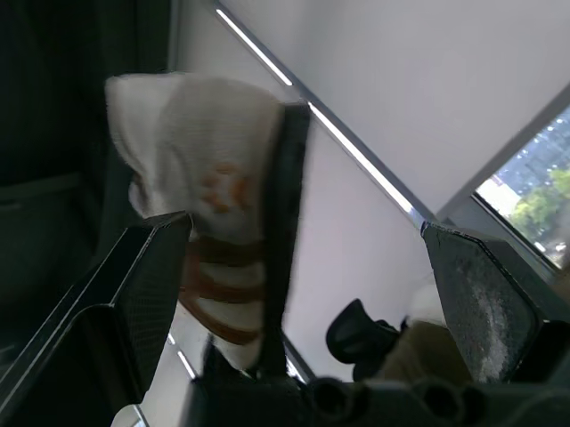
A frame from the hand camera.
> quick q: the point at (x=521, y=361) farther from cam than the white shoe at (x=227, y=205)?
no
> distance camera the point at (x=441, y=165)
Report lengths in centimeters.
89.2 centimeters
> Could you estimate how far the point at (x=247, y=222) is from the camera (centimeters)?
10.5 centimeters
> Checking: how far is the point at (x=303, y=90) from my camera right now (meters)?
1.121 meters
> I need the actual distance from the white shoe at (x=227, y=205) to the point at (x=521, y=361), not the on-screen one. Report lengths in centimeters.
7.9 centimeters
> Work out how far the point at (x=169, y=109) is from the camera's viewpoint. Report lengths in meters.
0.107 meters
